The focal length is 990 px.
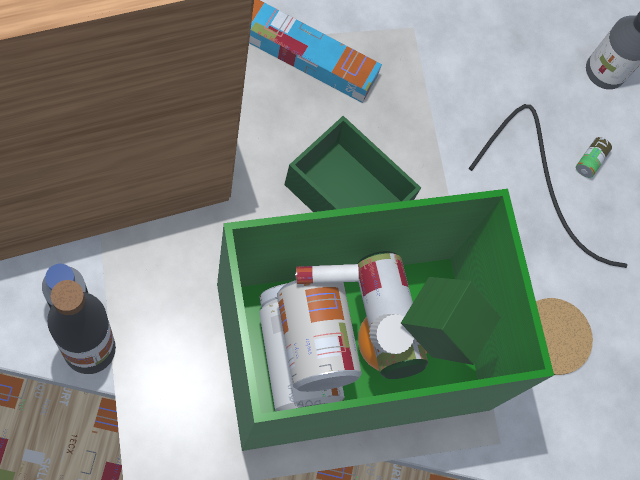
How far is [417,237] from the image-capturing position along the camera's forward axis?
3.682 ft

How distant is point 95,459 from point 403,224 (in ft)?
3.081

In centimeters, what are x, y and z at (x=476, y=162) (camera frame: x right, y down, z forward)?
(20.3, -10.1, 128.1)

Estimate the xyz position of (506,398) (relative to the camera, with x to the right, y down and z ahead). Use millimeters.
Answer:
(206, 175, 1093)

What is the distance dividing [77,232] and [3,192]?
0.582 ft

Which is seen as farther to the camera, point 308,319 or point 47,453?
point 47,453

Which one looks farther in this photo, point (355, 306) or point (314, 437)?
point (355, 306)

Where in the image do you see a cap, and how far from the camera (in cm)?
[390, 334], 101.5 cm

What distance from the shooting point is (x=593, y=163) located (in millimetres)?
1280

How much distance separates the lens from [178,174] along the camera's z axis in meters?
1.095

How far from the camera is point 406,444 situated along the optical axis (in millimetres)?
1157

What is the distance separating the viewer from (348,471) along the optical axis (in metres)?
1.807

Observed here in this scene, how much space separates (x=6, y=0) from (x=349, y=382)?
0.531 meters

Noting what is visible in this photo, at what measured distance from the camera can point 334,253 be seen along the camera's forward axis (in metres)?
1.125

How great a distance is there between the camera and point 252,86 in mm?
1281

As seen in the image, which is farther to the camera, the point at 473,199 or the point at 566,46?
the point at 566,46

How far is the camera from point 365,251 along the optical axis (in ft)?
3.738

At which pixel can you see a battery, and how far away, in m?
(594, 157), 1.283 m

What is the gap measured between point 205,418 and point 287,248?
0.745ft
